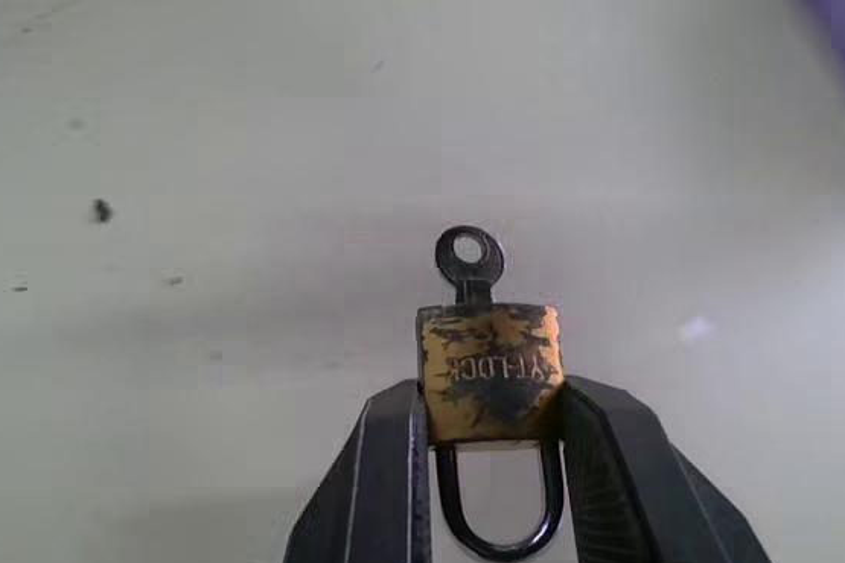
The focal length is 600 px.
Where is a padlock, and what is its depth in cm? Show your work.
Location: (491, 372)
Opposite edges: (475, 227), (512, 561)
Size in the image = √((512 - 475)² + (561 - 227)²) = 336 px
Actual size ≈ 5.7 cm
Depth = focal length × actual size / size in the image = 600 × 5.7 / 336 = 10.2 cm
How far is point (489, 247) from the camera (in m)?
0.107
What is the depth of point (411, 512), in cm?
6.7
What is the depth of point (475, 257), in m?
0.109
